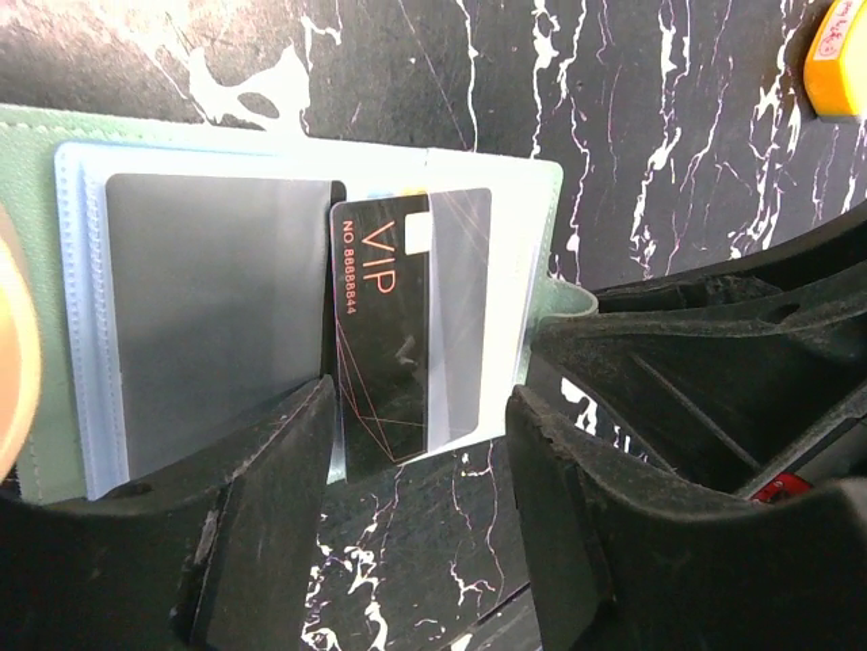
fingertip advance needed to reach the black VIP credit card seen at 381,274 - 2.5 centimeters
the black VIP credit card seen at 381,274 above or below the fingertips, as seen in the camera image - above
